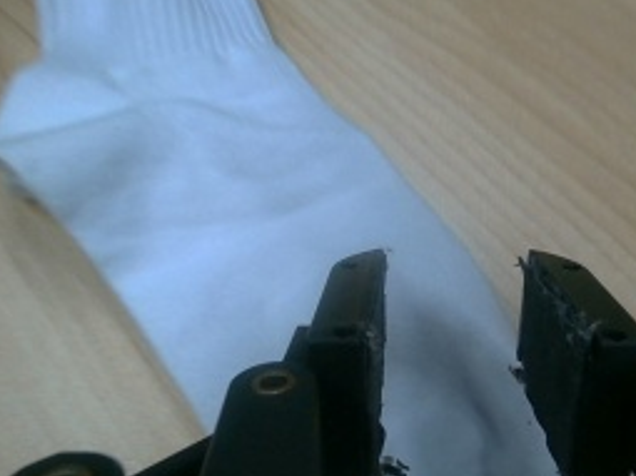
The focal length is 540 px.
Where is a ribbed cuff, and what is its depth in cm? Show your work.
Position in the image: (120, 18)
Opposite edges: (41, 21), (263, 21)
Size in the image = 263 - 41 = 222 px
True size: about 7.4 cm
Depth = focal length * true size / size in the image = 540 * 7.4 / 222 = 18.0 cm
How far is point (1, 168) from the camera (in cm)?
16.1
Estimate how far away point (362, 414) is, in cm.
7.6
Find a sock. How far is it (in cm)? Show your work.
Position in the image: (168, 135)
Opposite edges: (177, 378), (411, 188)
Size in the image = sqrt((411 - 177)^2 + (378 - 188)^2) = 301 px
True size: about 8.7 cm
Depth = focal length * true size / size in the image = 540 * 8.7 / 301 = 15.6 cm
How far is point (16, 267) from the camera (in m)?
0.151
